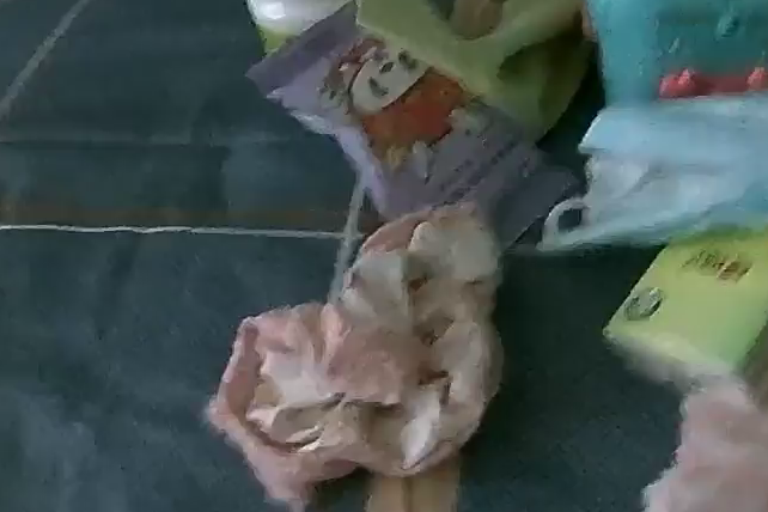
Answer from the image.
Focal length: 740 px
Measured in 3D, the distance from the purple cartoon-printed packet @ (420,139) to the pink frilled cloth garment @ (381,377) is 8.2 cm.
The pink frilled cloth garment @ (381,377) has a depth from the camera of 18.2 cm.
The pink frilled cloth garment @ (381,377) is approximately 4.9 cm in width.
